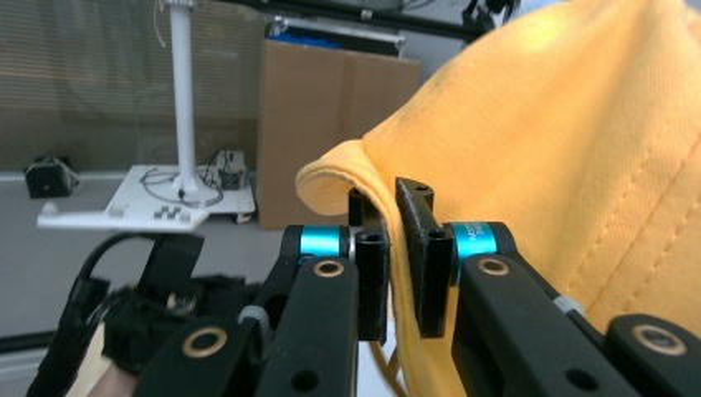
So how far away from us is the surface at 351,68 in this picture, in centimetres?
161.8
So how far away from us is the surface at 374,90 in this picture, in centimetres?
169.0
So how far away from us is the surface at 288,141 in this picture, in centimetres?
165.1
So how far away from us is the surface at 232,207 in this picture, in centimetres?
178.8
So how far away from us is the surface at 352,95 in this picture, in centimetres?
166.7
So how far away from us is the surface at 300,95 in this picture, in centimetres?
159.1
